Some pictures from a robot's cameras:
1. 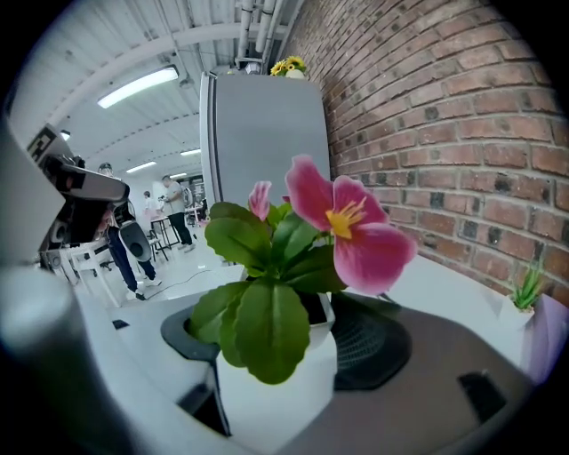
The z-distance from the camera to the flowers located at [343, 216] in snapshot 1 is 0.068m.
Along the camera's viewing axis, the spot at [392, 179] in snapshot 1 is 0.369m out.
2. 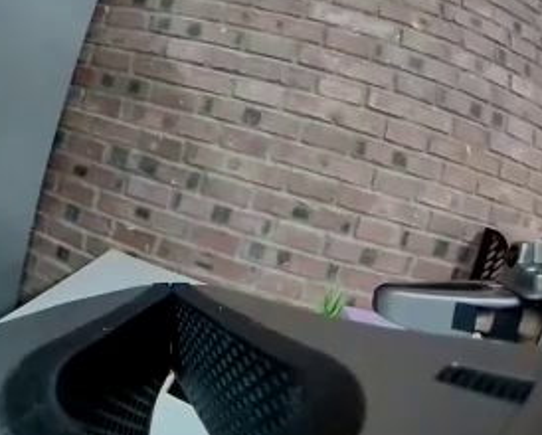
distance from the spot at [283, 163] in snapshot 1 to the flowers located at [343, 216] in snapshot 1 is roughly 0.526m
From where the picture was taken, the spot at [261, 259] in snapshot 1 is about 0.079m away.
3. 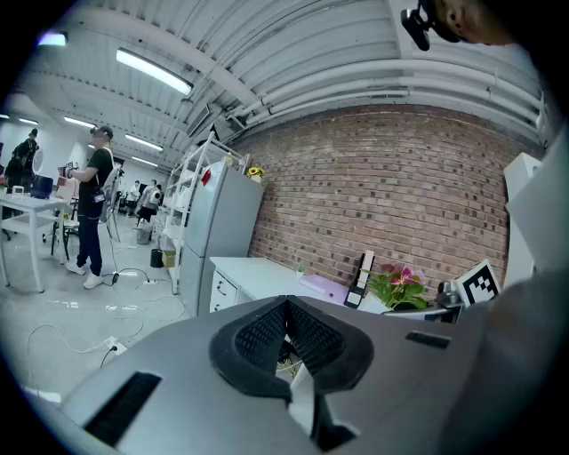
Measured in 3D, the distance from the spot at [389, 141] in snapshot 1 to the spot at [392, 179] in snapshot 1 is 0.128m.
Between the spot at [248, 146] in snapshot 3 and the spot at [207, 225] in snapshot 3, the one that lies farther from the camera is the spot at [248, 146] in snapshot 3.
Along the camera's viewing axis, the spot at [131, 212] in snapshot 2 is 0.673m out.
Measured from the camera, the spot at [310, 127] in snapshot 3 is 1.358m away.
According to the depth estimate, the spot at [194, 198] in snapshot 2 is 0.686m from the camera.
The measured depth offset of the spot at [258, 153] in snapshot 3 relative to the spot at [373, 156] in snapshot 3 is 0.877m.
